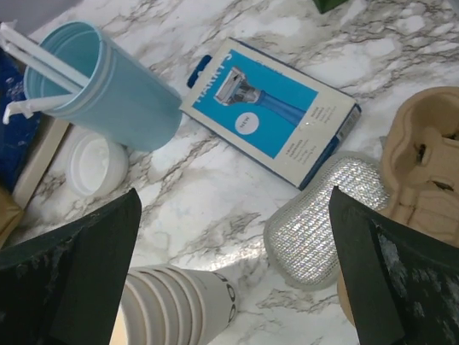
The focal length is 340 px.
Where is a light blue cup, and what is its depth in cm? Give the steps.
Position in the image: (126, 104)
Endpoints: (92, 129), (123, 50)
Size in pixels = √((123 - 92)² + (129 - 50)²) = 85 px
Real size ≈ 9.7 cm
Distance = focal length × real size / size in pixels = 340 × 9.7 / 85 = 38.8 cm
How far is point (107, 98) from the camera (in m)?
0.360
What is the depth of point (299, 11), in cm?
44.5
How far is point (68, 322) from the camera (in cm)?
9.0
